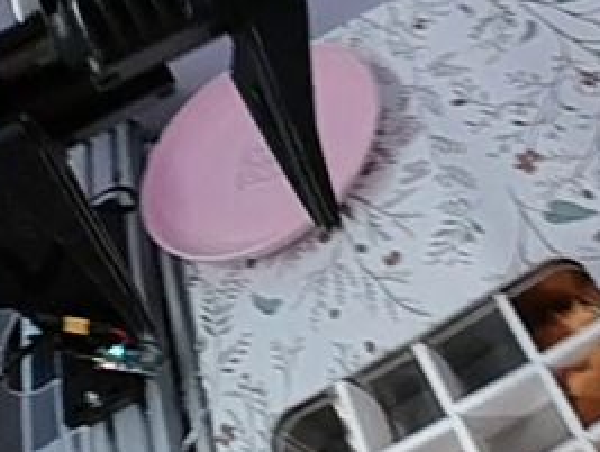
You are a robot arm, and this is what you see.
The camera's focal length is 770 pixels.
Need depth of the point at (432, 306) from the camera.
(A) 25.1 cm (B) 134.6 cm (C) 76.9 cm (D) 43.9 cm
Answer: (D)
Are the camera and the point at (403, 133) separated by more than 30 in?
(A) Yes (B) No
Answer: (B)
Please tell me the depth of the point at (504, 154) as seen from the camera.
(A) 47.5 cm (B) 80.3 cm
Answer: (A)
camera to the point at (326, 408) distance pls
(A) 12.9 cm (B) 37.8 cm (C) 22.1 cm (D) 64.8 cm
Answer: (B)
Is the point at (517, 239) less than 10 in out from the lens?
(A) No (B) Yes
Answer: (A)
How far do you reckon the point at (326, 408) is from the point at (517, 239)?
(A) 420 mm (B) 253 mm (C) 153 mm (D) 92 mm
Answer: (C)
